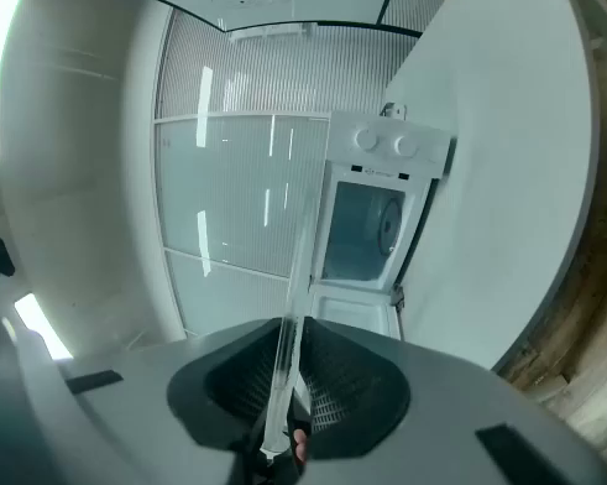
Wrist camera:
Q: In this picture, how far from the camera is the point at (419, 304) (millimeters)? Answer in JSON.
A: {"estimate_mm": 356}
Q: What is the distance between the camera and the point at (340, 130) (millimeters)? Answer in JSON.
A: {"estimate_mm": 302}
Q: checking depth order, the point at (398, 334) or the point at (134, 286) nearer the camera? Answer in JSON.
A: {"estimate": "point at (398, 334)"}
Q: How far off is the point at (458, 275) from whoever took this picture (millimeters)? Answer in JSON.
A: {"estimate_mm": 249}
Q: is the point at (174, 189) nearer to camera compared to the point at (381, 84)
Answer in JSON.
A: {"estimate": false}
